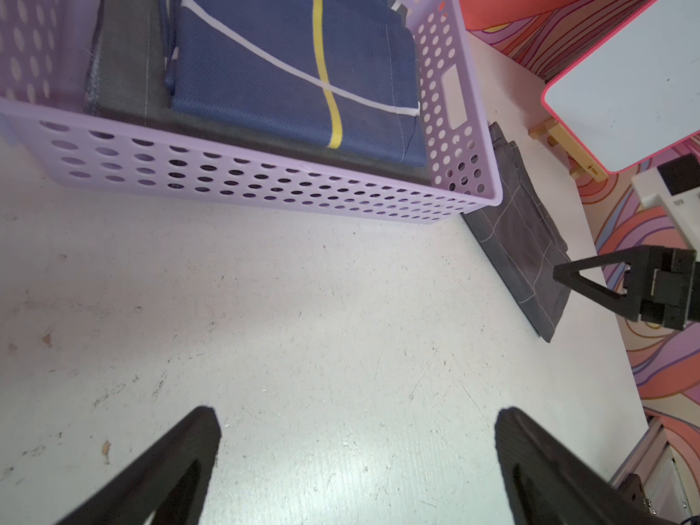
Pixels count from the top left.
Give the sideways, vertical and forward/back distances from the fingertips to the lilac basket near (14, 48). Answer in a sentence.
Using the gripper's own axes, the move from the fingertips to the lilac basket is 148 millimetres left, 107 millimetres up and 90 millimetres forward.
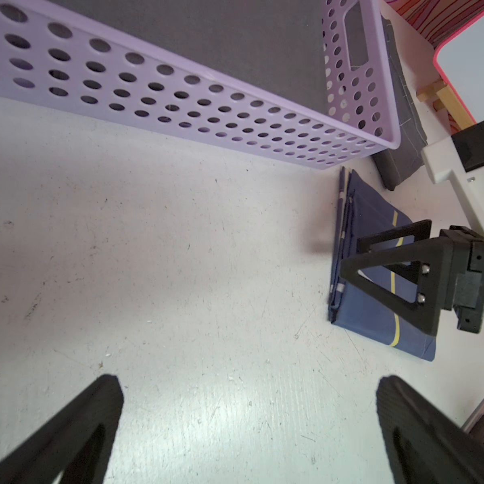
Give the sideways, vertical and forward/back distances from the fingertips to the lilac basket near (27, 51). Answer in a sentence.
Using the gripper's own axes, the move from the fingertips to the lilac basket is 98 millimetres left, 103 millimetres up and 81 millimetres forward.
